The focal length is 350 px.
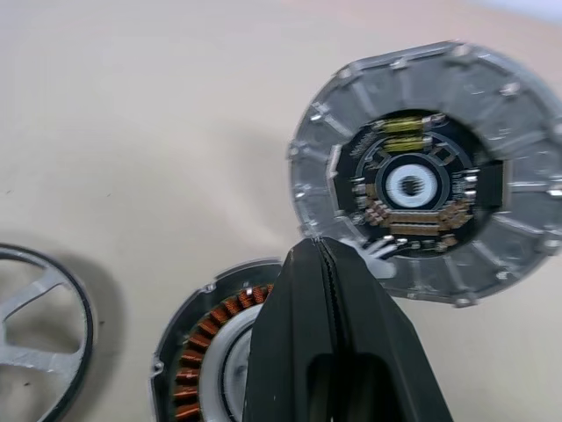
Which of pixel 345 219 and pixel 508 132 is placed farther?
pixel 345 219

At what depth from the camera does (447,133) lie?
0.367 ft

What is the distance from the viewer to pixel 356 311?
0.065 meters

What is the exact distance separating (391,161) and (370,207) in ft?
0.064

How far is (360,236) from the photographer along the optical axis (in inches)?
5.40

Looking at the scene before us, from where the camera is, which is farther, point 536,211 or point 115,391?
point 115,391

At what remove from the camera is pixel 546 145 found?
0.097 meters

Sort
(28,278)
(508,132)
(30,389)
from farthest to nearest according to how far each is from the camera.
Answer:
1. (28,278)
2. (30,389)
3. (508,132)

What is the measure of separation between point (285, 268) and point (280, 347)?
0.023 meters

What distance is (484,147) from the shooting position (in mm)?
107

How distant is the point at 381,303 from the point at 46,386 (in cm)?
13.3

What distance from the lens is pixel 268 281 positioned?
0.487 ft

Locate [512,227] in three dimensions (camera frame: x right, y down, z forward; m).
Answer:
(0.075, 0.005, 0.109)

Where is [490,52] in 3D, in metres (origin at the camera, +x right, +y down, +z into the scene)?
(0.059, -0.044, 0.096)

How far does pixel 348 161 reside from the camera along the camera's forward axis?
5.13 inches

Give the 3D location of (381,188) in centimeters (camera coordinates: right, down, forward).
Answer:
(3.9, -0.8, 13.0)

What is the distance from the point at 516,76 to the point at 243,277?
0.374ft

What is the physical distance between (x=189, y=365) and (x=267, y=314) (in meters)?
0.070

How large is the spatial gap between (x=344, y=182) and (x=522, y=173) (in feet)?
0.186

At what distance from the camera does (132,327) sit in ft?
0.490

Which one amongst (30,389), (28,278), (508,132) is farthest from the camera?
(28,278)

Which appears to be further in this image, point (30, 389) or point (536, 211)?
point (30, 389)

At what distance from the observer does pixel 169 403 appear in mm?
114
